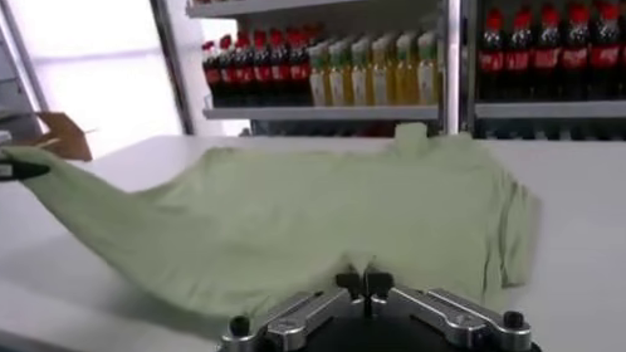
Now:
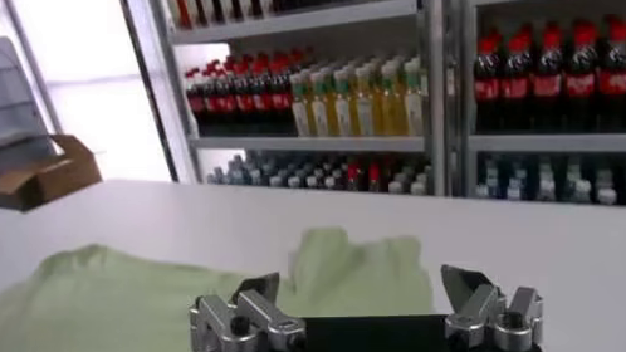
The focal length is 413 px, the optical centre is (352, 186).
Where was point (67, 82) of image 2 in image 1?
[58, 58]
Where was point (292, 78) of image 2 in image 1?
[310, 50]
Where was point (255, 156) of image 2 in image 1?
[264, 128]
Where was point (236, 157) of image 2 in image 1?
[245, 130]
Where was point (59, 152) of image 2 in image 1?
[45, 131]
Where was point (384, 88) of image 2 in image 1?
[398, 61]
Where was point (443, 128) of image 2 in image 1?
[457, 97]
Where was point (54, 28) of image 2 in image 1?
[43, 2]
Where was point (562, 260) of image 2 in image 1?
[587, 175]
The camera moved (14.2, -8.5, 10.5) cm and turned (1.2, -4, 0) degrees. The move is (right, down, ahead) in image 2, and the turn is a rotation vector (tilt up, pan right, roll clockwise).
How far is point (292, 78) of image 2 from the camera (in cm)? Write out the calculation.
In image 1: (310, 50)
Lens distortion: small
Corrected for the turn = (310, 50) rotated by (-1.2, 4, 0) degrees = (339, 60)
Parallax in x = 339 - 292 = 47 px
Pixels from centre = 339 - 352 = -13 px
Depth = (focal length * move right - pixels from centre * move ahead) / parallax = (413 * 14.2 - (-13) * 10.5) / 47 = (5864.6 - (-136.5)) / 47 = 6001.1 / 47 = 127.7 cm
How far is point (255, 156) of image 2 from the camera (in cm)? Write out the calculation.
In image 1: (264, 128)
Lens distortion: small
Corrected for the turn = (264, 128) rotated by (-1.2, 4, 0) degrees = (294, 137)
Parallax in x = 294 - 255 = 39 px
Pixels from centre = 294 - 352 = -58 px
Depth = (focal length * move right - pixels from centre * move ahead) / parallax = (413 * 14.2 - (-58) * 10.5) / 39 = (5864.6 - (-609)) / 39 = 6473.6 / 39 = 166.0 cm
